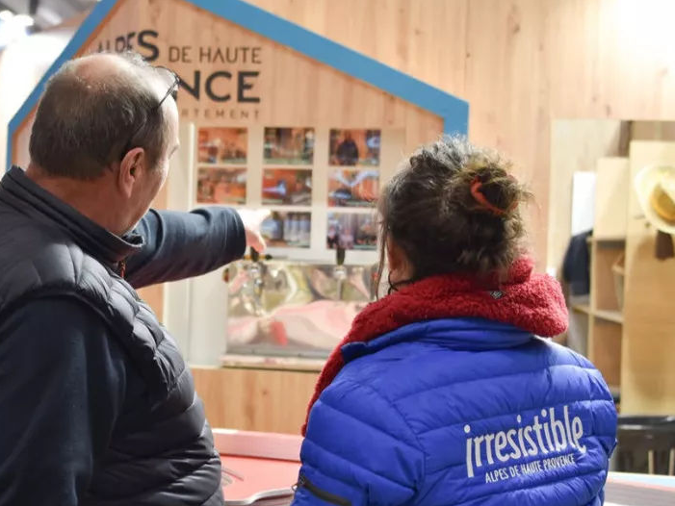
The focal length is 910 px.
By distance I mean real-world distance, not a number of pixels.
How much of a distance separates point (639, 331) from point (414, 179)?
4.74 meters

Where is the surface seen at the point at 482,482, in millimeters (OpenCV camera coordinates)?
(188, 299, 1205)

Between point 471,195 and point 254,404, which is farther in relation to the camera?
point 254,404

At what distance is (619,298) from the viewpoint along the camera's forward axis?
5.81 meters

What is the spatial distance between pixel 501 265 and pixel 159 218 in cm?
82

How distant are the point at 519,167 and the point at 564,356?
0.95ft

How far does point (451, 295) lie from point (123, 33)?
2981 mm

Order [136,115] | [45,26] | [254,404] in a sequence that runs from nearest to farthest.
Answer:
1. [136,115]
2. [254,404]
3. [45,26]

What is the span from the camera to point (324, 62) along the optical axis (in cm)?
376

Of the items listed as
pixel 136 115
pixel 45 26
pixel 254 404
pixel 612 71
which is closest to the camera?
pixel 136 115

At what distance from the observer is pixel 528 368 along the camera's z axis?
4.24 feet

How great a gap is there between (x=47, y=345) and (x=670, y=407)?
536 cm

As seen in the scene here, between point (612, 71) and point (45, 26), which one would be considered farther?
point (45, 26)

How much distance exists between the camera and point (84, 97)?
1.16m

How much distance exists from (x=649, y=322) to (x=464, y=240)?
4.73 m

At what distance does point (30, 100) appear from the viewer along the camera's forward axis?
4.05 m

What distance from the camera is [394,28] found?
5206 mm

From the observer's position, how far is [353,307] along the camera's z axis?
4.47 metres

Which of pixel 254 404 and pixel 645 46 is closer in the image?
pixel 254 404

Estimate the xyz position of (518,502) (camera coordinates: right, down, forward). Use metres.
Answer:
(0.24, 0.33, 1.23)

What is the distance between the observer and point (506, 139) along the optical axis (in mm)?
5145

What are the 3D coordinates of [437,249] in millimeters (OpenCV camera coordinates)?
(142, -5, 1312)

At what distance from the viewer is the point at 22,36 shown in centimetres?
811
